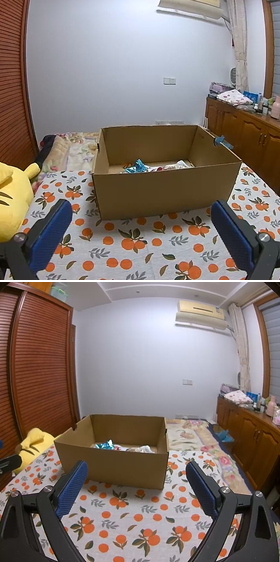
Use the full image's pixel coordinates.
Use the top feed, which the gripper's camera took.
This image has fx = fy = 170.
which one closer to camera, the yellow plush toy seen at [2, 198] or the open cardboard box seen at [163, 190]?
The open cardboard box is closest.
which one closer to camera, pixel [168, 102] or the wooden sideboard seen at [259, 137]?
The wooden sideboard seen at [259, 137] is closest.
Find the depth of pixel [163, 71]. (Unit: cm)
Roughly 208cm.
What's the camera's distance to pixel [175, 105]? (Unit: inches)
Estimated at 90in.
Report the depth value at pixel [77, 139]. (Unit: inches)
It's 52in away.
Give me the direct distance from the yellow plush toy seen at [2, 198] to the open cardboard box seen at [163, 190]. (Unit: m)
Straight line: 0.53m.
